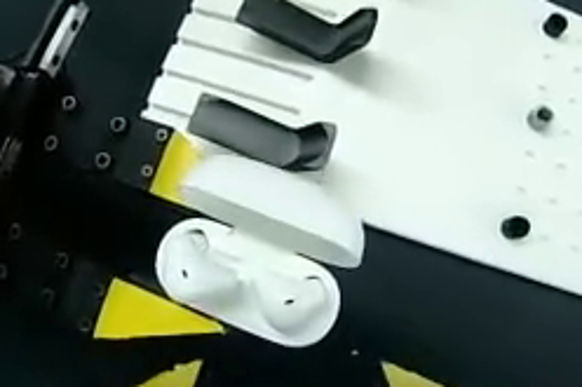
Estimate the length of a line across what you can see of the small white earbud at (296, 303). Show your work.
Actual span ≈ 1.6 cm
Endpoints: (259, 303), (325, 303)
Span in the image = 325 - 259 = 66 px
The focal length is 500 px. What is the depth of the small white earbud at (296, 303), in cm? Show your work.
Distance = focal length × actual span / span in the image = 500 × 1.6 / 66 = 12.1 cm
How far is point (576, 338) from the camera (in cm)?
22.7
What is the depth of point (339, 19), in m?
0.258
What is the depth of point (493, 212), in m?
0.236
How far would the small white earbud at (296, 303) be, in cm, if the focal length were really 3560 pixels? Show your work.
Distance = focal length × actual span / span in the image = 3560 × 1.6 / 66 = 86.3 cm
